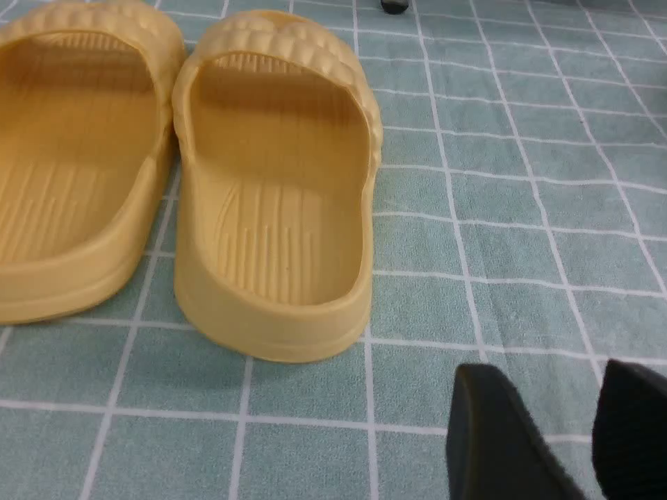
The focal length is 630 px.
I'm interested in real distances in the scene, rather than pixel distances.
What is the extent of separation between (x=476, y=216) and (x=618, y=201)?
0.08 metres

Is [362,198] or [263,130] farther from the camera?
[263,130]

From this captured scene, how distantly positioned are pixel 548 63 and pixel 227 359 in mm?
335

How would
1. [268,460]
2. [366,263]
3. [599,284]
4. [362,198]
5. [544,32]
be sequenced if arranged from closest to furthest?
[268,460], [366,263], [362,198], [599,284], [544,32]

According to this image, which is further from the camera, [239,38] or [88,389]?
[239,38]

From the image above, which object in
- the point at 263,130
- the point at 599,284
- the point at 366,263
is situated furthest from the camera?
the point at 263,130

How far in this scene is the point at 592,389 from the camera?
257 mm

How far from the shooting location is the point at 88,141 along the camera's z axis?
1.001ft

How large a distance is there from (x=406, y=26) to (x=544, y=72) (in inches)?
4.14

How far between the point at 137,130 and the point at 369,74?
0.548ft

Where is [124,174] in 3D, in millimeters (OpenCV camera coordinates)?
(-98, -36, 293)

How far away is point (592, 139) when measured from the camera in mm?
390

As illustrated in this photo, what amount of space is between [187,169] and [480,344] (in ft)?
0.48

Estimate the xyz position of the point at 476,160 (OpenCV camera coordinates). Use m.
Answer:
(0.081, -0.051, 0.360)

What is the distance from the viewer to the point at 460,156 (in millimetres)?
362

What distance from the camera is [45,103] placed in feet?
1.04

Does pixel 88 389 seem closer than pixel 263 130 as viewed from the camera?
Yes

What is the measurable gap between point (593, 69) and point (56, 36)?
0.35m

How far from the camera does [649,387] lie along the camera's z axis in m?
0.11

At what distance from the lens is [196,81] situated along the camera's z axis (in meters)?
0.32

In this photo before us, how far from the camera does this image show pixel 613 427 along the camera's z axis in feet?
0.37

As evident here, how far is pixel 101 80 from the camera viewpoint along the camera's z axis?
0.34m

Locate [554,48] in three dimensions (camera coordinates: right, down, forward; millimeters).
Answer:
(162, -149, 474)
